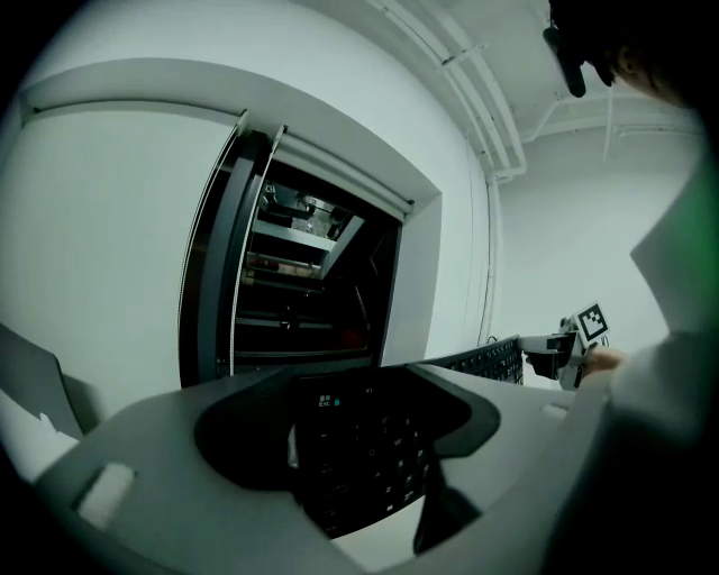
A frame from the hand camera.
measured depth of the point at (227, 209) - 17.0 inches
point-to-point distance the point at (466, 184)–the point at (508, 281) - 43.1 inches
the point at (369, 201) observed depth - 28.9 inches
